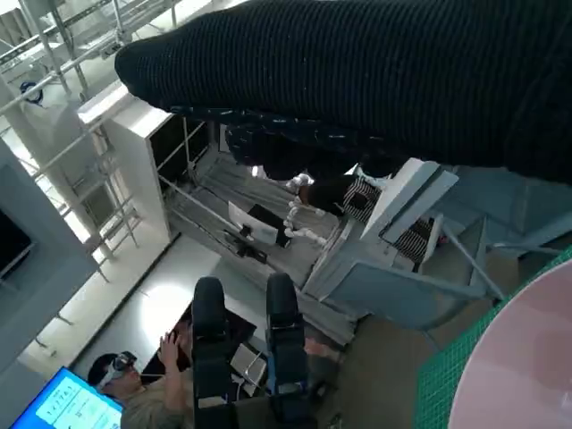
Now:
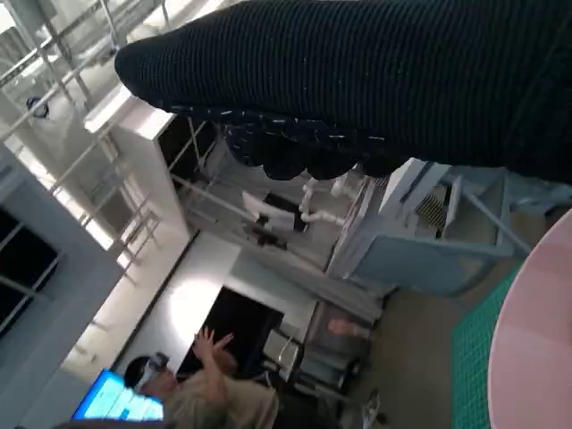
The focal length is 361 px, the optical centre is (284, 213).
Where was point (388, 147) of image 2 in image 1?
on the gripper
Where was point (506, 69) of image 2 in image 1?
on the gripper
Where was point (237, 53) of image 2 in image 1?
moved
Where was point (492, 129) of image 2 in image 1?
on the gripper
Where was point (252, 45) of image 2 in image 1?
moved
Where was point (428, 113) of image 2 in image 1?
on the gripper
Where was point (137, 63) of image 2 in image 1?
on the gripper
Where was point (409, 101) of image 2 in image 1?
on the gripper
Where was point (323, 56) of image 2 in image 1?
moved
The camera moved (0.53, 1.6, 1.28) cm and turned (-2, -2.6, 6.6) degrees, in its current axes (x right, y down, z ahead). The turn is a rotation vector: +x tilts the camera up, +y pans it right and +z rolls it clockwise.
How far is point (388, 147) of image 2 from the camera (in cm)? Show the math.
Match in image 1: it moves with the camera, so can't triangulate
Depth by eye ~ 7.3 cm
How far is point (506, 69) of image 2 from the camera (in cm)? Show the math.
Match in image 1: it moves with the camera, so can't triangulate
Depth by eye ~ 5.8 cm
